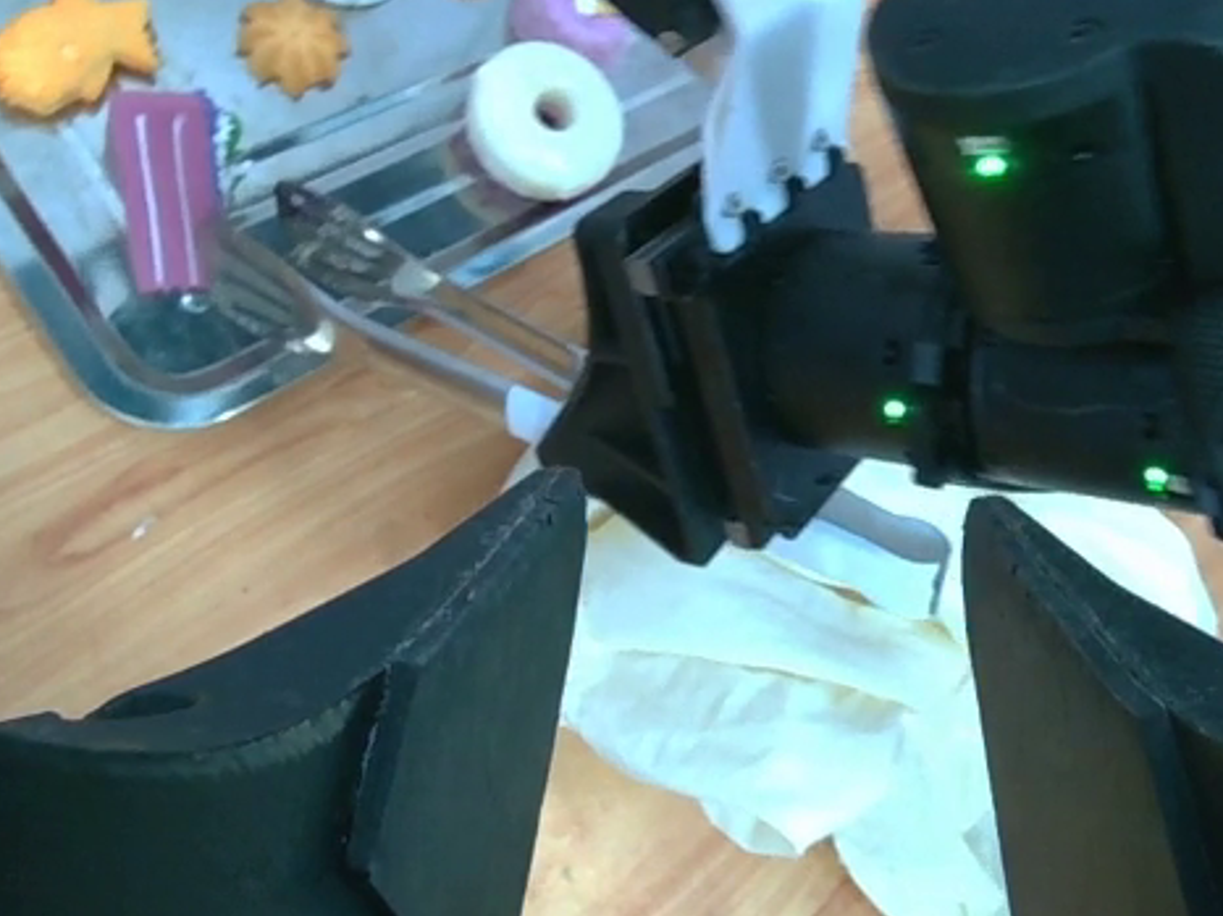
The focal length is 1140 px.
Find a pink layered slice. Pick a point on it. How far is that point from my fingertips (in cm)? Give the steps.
Where the fingertips would meet: at (770, 502), depth ≈ 14.9 cm
Pink layered slice: at (156, 119), depth ≈ 39.0 cm
Ahead = object depth - fingertip depth = 39.0 - 14.9 = 24.1 cm
Right of the fingertips ≈ -21.4 cm
Down from the fingertips ≈ -10.2 cm
Straight-line distance = √(ahead² + right² + down²) = √(24.1² + (-21.4)² + (-10.2)²) = 33.8 cm
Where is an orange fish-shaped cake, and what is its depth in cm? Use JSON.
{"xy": [72, 40], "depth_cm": 40.8}
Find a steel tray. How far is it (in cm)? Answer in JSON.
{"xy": [366, 137], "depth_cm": 47.2}
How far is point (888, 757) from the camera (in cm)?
40.4
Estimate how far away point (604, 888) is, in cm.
44.9
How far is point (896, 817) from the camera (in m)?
0.46
